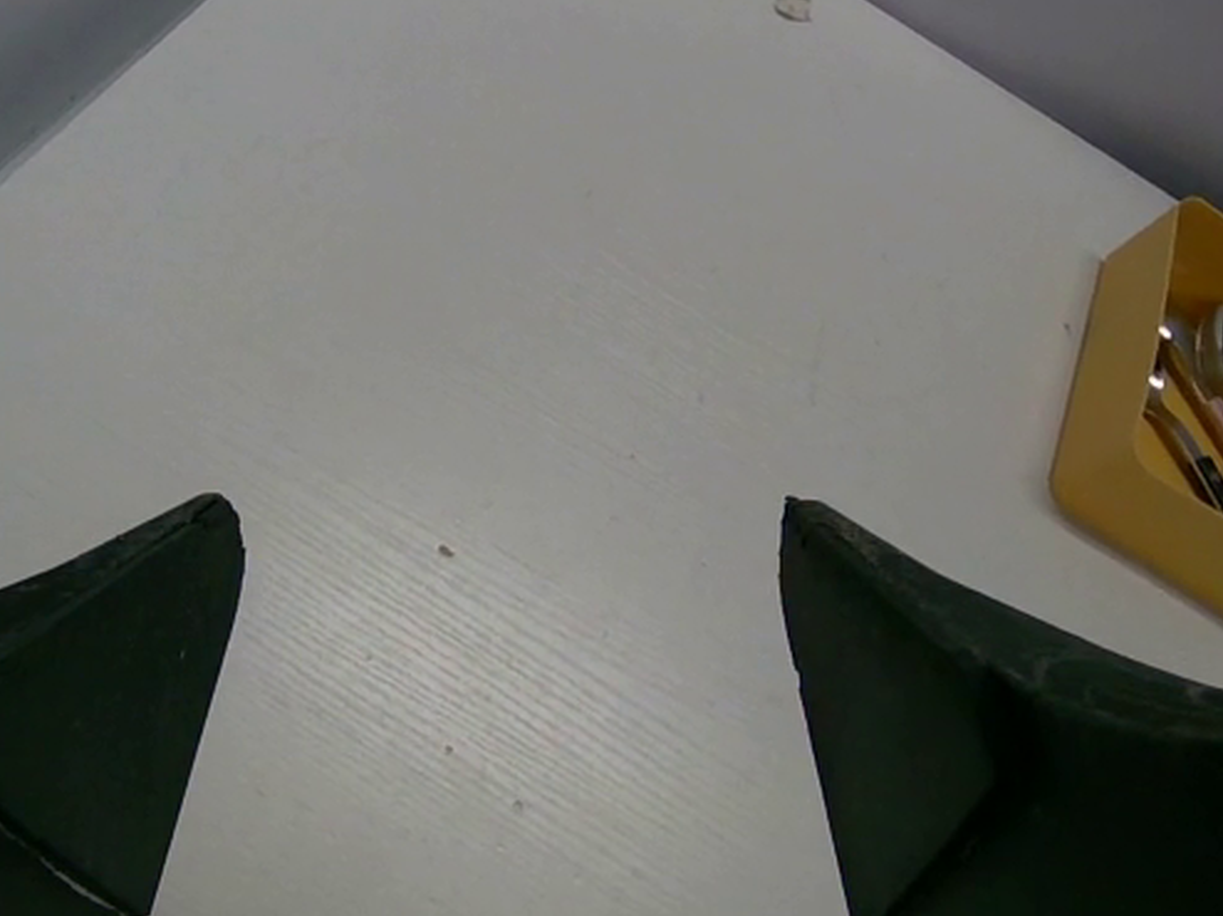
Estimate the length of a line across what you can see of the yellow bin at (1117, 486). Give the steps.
Real size ≈ 22.9 cm
Edge pixels: (1200, 201), (1200, 600)
Apparent size = 600 - 201 = 399 px
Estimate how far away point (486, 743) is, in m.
0.383
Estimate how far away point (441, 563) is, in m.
0.409
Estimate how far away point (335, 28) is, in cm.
51.3
